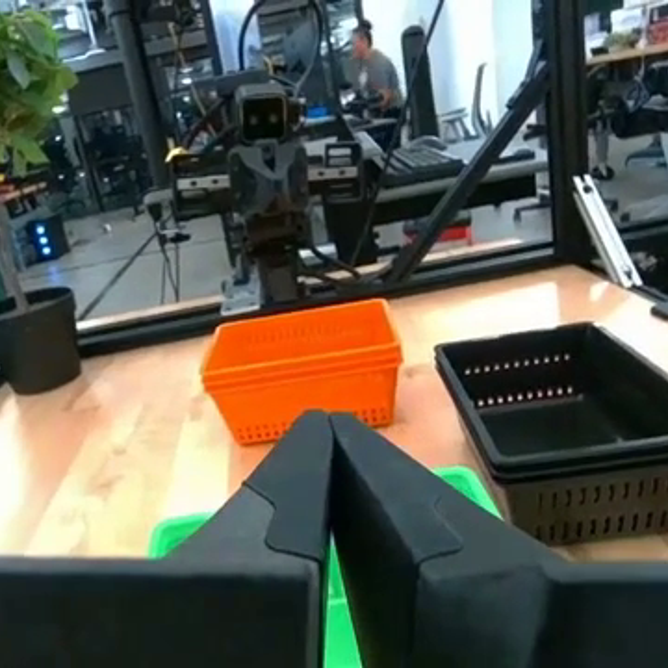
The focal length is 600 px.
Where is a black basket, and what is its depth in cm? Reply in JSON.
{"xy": [550, 429], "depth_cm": 40.9}
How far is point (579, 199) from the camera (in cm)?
69.7
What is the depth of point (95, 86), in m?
4.447
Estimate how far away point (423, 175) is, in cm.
116.3
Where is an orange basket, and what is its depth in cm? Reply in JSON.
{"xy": [294, 362], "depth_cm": 45.0}
